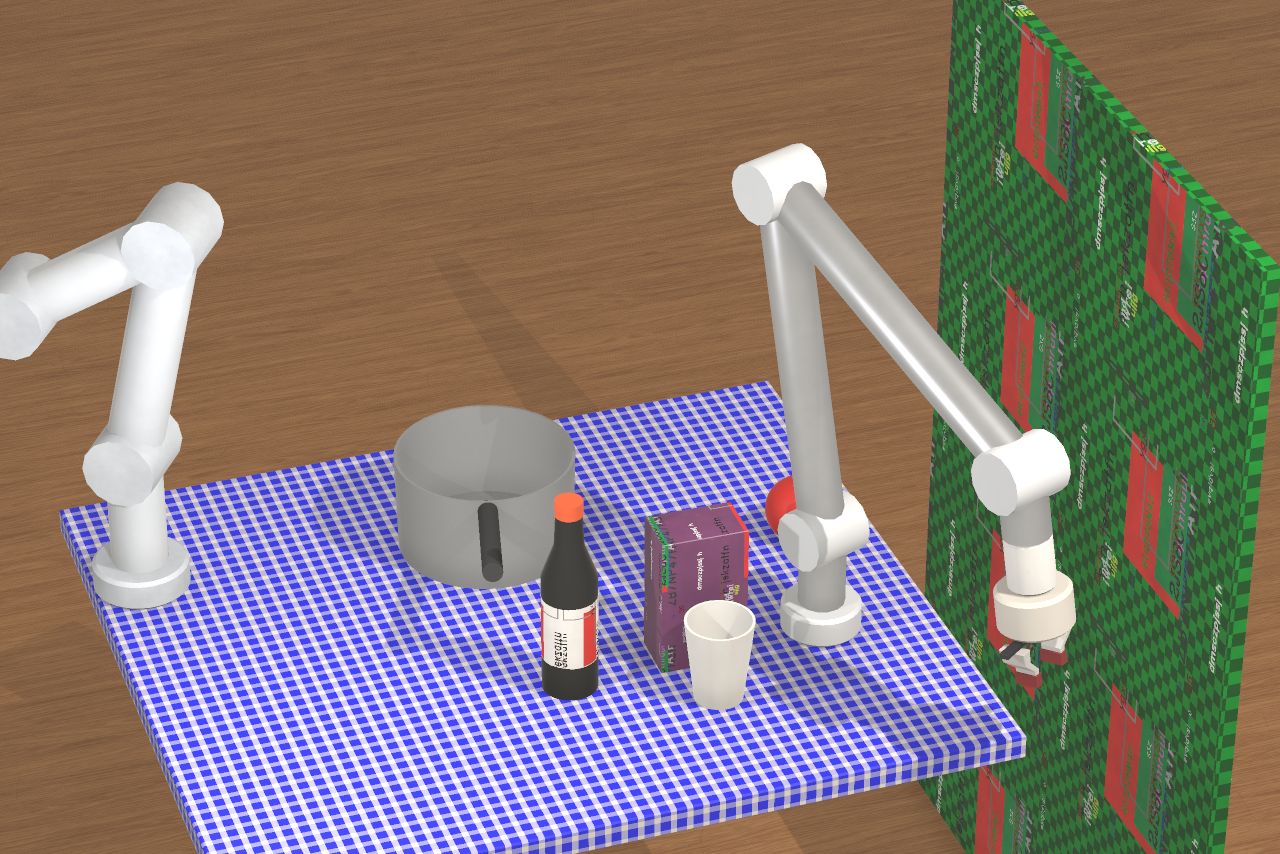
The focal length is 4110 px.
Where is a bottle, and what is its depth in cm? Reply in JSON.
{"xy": [569, 607], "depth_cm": 425.4}
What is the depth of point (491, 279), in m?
6.37
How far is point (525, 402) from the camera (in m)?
6.06
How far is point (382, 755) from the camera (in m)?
4.23
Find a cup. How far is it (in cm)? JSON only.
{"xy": [719, 651], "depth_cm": 425.2}
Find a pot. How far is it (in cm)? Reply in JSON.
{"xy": [481, 494], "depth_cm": 464.6}
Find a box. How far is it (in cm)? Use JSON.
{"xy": [690, 573], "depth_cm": 430.2}
